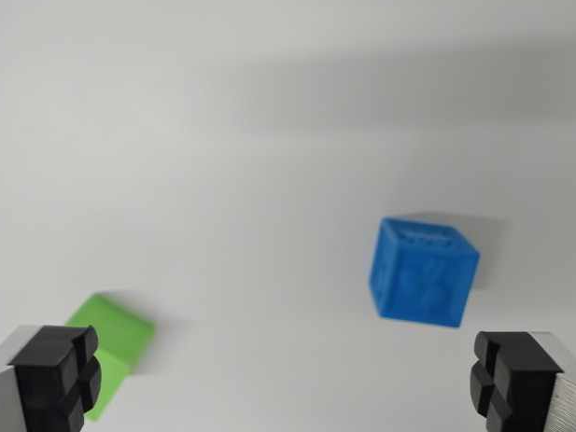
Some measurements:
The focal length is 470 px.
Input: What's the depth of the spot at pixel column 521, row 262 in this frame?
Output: 13.9 in
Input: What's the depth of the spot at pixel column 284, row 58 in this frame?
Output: 12.5 in
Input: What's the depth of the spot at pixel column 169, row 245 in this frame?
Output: 14.0 in
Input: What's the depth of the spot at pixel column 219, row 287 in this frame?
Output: 14.4 in
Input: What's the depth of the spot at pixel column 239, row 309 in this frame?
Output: 14.6 in
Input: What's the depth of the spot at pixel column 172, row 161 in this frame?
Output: 13.3 in
